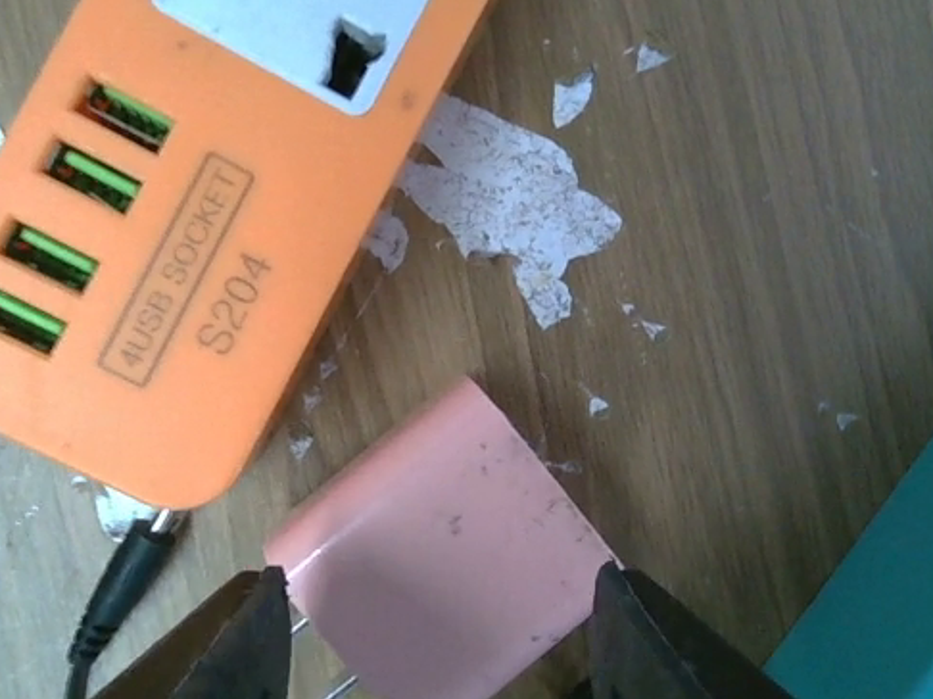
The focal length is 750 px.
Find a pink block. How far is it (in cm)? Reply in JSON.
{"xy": [442, 561], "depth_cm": 11.3}
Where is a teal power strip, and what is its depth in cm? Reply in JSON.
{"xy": [903, 638], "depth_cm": 12.4}
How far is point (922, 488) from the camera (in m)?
0.14
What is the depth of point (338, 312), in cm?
13.6
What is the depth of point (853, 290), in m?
0.15
